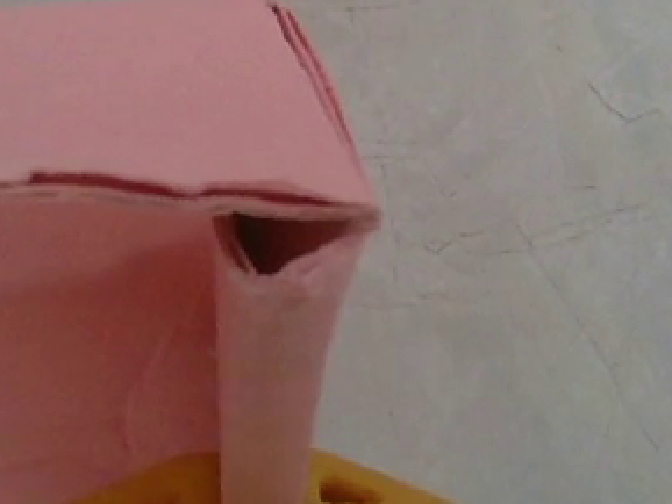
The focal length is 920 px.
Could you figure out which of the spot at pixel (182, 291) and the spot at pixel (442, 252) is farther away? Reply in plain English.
Out of the spot at pixel (182, 291) and the spot at pixel (442, 252), the one further from the camera is the spot at pixel (442, 252).
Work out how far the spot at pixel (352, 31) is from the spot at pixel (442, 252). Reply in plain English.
A string stretched from the spot at pixel (352, 31) to the spot at pixel (442, 252) would measure 41 mm.
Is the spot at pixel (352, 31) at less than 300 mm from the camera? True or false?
true
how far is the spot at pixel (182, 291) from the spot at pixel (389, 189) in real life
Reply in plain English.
Measured point to point, the spot at pixel (389, 189) and the spot at pixel (182, 291) are 42 mm apart.
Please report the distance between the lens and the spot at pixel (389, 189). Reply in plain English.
From the viewpoint of this photo, the spot at pixel (389, 189) is 157 mm away.
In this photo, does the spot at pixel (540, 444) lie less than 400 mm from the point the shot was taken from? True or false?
true
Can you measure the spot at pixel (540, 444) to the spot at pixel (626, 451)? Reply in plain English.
Going straight from the spot at pixel (540, 444) to the spot at pixel (626, 451) covers 16 mm.
